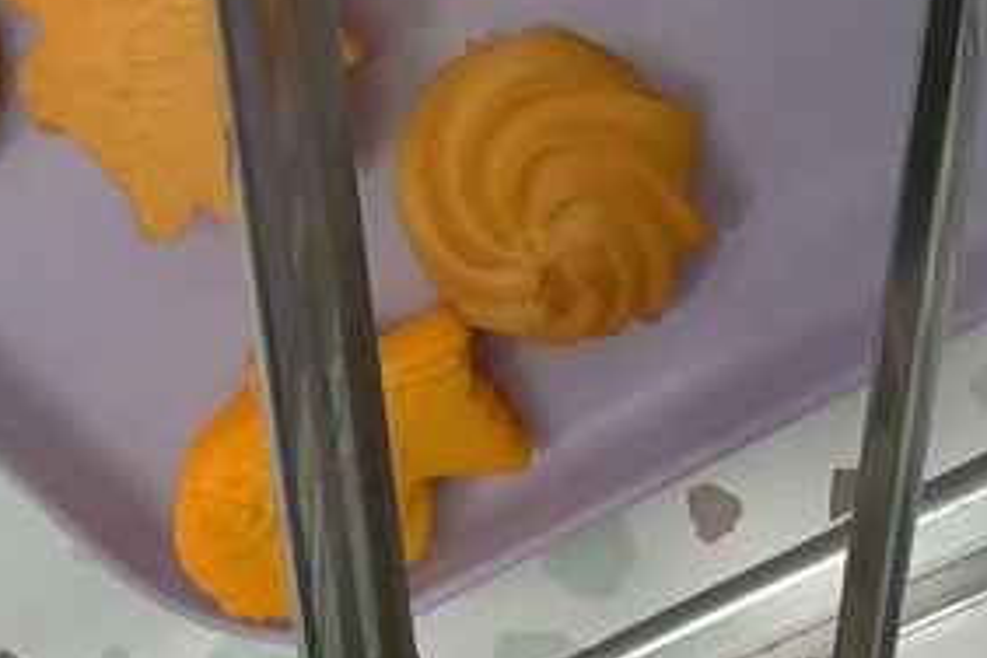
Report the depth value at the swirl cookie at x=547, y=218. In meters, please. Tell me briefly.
The depth is 0.169 meters.
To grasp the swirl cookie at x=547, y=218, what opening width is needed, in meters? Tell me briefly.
Probably around 0.038 meters.
